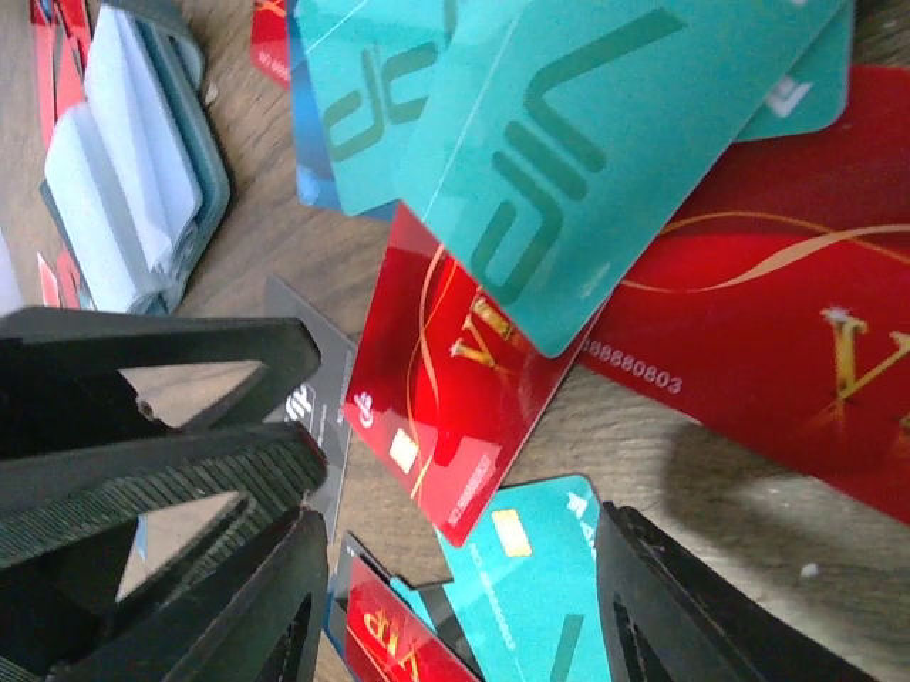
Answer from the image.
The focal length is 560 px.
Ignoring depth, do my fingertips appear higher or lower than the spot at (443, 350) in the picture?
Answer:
Lower.
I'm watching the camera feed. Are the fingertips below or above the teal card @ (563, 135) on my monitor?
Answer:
Below.
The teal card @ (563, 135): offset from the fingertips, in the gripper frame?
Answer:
Right 0.017 m, then up 0.063 m, then forward 0.028 m.
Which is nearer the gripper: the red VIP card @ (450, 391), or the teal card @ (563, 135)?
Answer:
The red VIP card.
